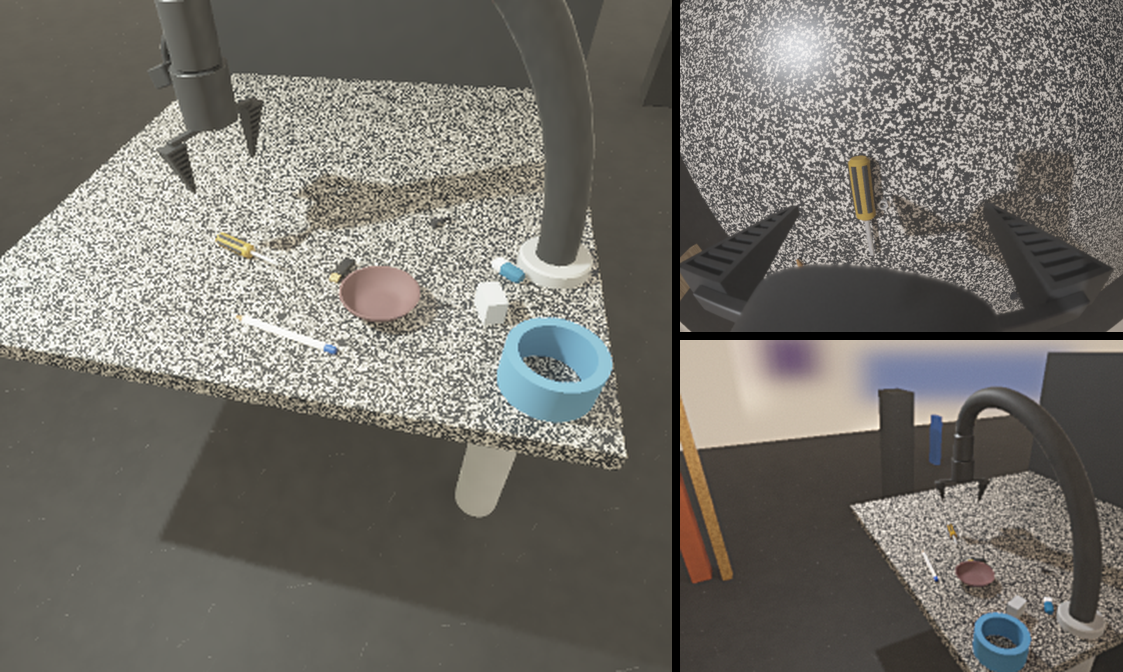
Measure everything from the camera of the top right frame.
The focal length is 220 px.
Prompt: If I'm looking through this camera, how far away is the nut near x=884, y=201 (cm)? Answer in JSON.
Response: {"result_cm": 21.7}

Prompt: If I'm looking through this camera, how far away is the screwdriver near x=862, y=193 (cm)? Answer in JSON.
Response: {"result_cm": 19.7}

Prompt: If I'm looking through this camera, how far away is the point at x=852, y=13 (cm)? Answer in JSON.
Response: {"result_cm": 16.4}

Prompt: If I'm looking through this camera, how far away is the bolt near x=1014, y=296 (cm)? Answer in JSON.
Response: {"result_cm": 27.2}

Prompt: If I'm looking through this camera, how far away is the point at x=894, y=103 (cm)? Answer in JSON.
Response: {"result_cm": 19.2}

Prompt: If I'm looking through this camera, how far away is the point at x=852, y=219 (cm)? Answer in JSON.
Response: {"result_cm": 22.9}

